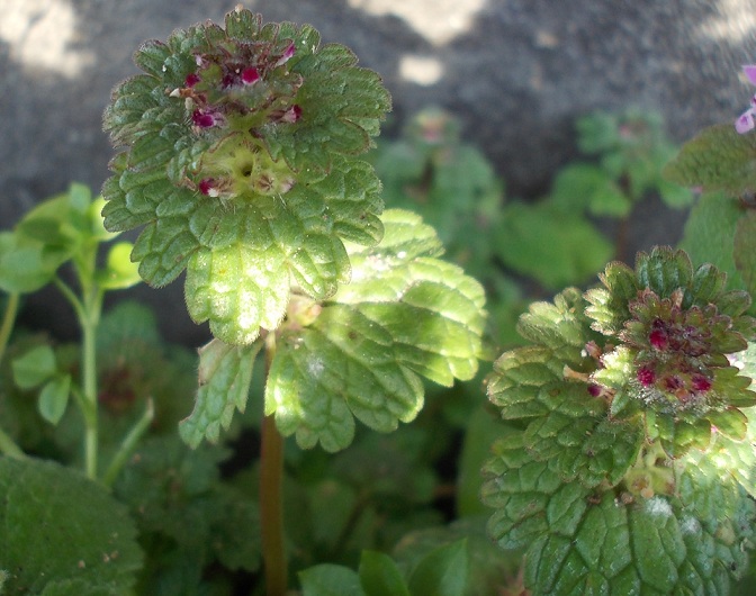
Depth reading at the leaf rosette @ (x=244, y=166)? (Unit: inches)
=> 3.5
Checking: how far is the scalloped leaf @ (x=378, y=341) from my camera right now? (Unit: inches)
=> 3.7
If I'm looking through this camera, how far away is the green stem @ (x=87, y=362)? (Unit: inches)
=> 4.7
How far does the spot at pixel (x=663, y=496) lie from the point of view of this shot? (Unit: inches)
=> 3.5
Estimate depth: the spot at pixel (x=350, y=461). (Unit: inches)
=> 5.7
